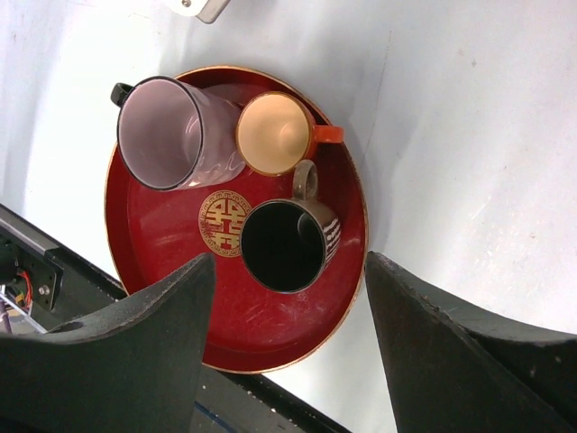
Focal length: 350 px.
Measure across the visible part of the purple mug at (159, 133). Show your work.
True size ≈ 9.6 cm
Edge pixels: (117, 136), (235, 128)
Apparent size = √((235 − 117)² + (136 − 128)²) = 118 px
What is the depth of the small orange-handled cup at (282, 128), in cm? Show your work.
True size ≈ 6.5 cm
Edge pixels: (239, 152), (310, 113)
Apparent size = √((310 − 239)² + (152 − 113)²) = 81 px
Distance from the camera = focal length × true size / apparent size = 350 × 6.5 / 81 = 28.1 cm
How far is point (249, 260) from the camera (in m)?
0.261
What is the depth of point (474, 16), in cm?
26.0
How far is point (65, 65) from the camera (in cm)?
43.9
